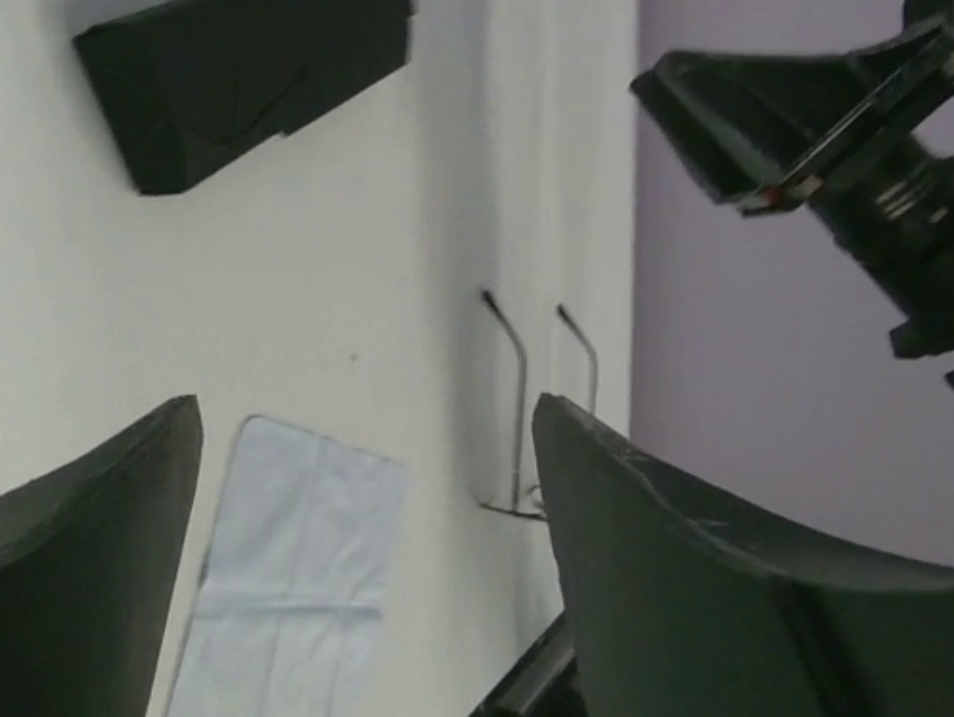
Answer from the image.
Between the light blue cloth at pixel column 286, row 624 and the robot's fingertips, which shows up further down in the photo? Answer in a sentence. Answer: In the photo, the light blue cloth at pixel column 286, row 624 appears further down.
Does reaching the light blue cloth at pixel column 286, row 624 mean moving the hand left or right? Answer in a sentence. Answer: Compared with the jaws, the light blue cloth at pixel column 286, row 624 is off to the left.
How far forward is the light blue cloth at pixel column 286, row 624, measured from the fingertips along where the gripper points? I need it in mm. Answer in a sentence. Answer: For the fingertips to be even with the light blue cloth at pixel column 286, row 624, the arm must advance 17 mm.
